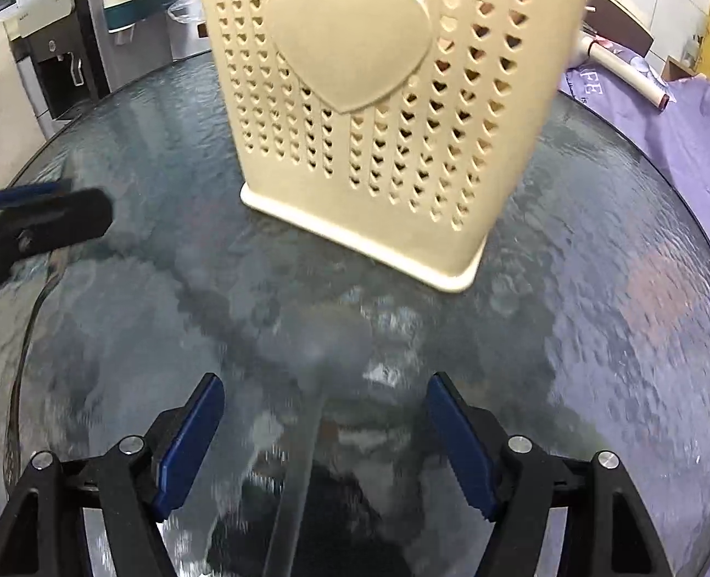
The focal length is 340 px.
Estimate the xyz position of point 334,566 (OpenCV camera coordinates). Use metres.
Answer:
(-0.004, 0.097, 0.088)

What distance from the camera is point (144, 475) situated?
5.6 centimetres

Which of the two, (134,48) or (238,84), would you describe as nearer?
(238,84)

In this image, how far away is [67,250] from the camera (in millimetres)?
156

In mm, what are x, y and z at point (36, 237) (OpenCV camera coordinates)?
(-88, -14, 61)

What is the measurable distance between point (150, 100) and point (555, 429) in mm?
443

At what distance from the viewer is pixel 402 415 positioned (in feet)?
0.403

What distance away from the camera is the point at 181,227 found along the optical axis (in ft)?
0.560

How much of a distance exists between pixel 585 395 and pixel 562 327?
0.038m

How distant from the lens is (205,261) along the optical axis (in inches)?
6.23

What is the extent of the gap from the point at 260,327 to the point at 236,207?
0.264ft

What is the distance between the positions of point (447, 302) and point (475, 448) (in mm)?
86

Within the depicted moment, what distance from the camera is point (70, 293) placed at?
139 millimetres

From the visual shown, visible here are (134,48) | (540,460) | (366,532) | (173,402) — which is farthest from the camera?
(134,48)

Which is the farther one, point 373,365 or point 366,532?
point 373,365

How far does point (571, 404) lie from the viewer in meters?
0.127

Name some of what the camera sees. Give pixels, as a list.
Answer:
- counter [626, 290]
- clear spoon [319, 367]

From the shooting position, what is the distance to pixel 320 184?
0.479 feet
